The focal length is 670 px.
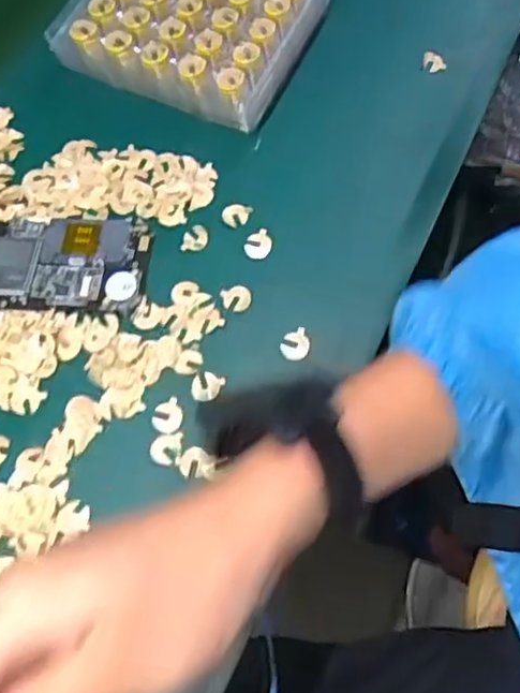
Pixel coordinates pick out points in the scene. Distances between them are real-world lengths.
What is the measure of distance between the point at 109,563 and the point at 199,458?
0.425 feet

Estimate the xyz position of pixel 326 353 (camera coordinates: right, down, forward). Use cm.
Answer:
(4.3, 0.1, 42.4)

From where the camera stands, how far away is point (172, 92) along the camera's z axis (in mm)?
474

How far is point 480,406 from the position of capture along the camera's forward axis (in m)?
0.32

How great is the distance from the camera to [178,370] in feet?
1.42

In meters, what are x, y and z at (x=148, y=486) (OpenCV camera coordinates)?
(-0.062, 0.076, 0.416)

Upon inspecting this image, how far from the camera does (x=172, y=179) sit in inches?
18.60

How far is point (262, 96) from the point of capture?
466 mm

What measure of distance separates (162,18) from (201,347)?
0.25 m

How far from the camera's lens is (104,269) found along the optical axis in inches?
17.96

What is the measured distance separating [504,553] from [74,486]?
0.31 metres

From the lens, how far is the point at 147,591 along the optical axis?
0.28 m

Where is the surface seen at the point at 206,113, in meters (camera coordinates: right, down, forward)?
(-0.039, -0.175, 0.475)

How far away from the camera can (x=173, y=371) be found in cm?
43.2

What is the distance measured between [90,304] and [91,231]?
5.3 centimetres

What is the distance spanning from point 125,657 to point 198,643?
2.7cm

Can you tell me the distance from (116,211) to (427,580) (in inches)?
29.67

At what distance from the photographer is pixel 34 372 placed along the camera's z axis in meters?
0.44
